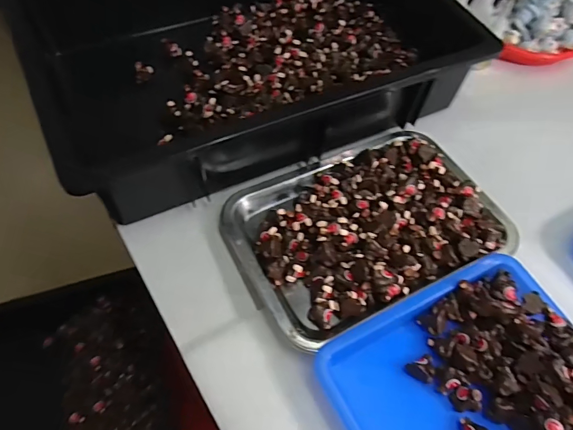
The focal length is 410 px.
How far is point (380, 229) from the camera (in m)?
0.387
